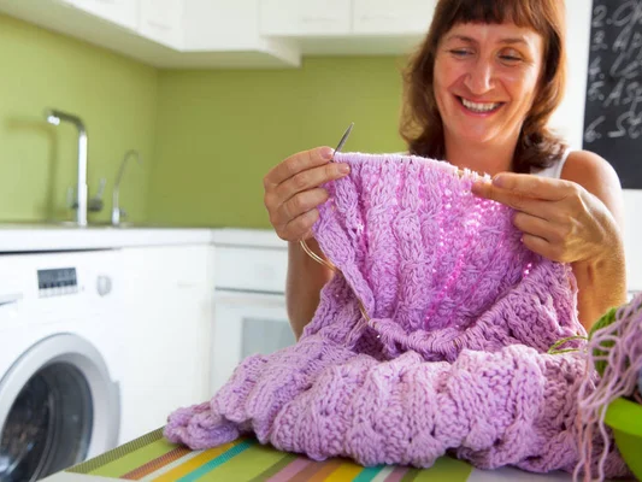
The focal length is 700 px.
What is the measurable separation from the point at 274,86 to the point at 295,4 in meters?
0.47

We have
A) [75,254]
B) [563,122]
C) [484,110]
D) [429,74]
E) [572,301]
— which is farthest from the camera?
[563,122]

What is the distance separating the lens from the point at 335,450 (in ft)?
1.81

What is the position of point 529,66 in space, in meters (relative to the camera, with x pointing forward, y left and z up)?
(1.08, -0.32, 0.27)

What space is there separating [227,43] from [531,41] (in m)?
1.73

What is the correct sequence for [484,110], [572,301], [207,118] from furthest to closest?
[207,118] → [484,110] → [572,301]

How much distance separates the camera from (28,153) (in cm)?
232

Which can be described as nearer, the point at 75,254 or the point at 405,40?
the point at 75,254

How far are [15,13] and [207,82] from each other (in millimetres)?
952

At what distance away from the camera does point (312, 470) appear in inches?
21.2

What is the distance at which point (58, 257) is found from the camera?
67.2 inches

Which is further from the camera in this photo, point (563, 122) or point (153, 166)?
point (153, 166)

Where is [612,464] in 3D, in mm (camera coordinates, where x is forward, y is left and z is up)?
(518, -216, -165)

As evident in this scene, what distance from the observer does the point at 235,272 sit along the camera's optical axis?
7.92ft

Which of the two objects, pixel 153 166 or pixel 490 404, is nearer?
pixel 490 404

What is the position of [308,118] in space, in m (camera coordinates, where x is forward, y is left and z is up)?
(2.91, 0.05, 0.51)

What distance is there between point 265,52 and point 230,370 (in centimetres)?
117

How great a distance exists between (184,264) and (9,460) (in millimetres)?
801

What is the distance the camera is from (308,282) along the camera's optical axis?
1.02 m

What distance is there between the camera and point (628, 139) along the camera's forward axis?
7.30 ft

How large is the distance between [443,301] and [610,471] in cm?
26

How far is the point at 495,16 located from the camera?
104 cm

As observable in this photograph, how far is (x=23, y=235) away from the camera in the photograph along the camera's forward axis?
5.21ft
